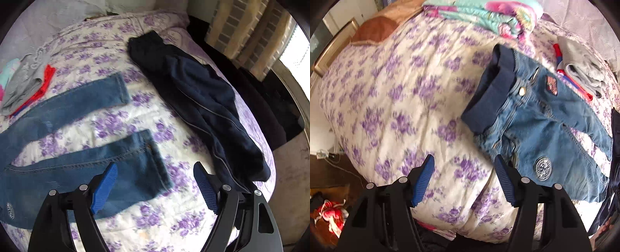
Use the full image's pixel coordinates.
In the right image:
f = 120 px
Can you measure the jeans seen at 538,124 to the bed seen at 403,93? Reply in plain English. About 0.337 metres.
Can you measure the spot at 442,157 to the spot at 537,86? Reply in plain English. About 0.298 metres.
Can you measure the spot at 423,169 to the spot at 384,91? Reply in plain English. About 0.285 metres.
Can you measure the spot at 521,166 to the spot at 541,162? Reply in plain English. About 0.065 metres.
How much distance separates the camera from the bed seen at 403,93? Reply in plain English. I'd estimate 0.259 metres.
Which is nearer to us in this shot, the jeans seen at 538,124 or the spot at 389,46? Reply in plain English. Going with the jeans seen at 538,124.
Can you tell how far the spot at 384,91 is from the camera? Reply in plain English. The spot at 384,91 sits about 0.259 metres away.
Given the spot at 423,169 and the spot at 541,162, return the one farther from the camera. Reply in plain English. My answer is the spot at 541,162.
